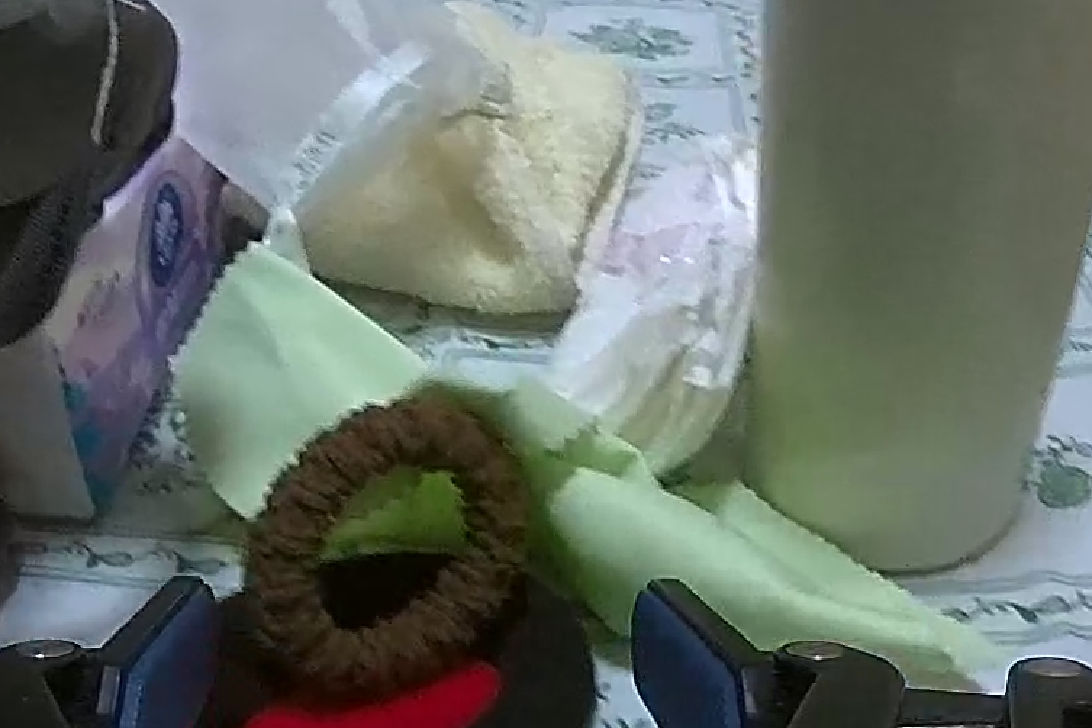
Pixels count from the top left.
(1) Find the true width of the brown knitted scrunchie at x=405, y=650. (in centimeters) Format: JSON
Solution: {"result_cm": 5.2}
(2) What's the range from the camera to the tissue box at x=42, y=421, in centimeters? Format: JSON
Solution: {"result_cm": 21.4}
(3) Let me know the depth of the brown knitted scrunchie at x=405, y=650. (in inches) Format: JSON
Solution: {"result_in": 6.9}
